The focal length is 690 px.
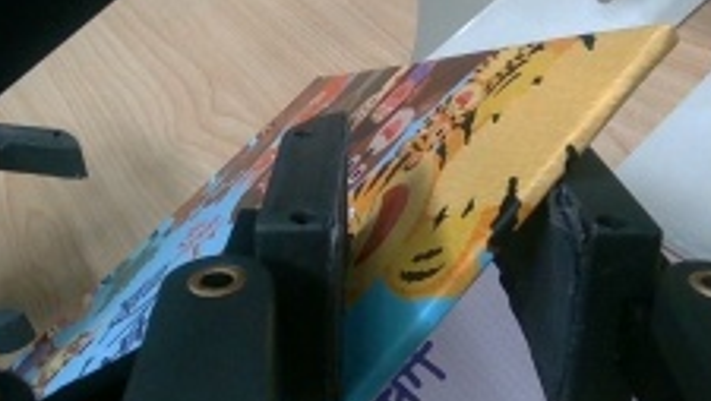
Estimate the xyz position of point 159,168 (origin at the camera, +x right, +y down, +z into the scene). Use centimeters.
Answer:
(-10.8, -1.8, 37.9)

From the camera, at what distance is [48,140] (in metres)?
0.300

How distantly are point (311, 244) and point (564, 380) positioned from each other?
34mm

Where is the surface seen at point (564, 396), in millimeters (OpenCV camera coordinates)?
(25, 23, 83)

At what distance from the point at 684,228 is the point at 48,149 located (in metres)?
0.256

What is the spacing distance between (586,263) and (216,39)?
1.275 ft

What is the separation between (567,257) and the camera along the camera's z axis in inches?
3.15

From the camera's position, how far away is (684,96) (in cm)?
26.5

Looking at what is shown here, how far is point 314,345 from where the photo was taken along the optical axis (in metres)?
0.081

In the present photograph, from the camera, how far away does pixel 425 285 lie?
0.088 meters

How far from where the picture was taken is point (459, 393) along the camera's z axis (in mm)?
230

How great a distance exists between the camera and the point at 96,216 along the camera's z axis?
380 millimetres

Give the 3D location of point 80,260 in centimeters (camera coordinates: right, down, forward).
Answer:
(-14.5, 3.1, 36.5)

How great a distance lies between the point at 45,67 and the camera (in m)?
0.507

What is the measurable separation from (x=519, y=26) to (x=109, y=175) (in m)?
0.243

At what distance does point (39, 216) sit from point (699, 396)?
1.325 ft

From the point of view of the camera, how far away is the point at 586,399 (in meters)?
0.082
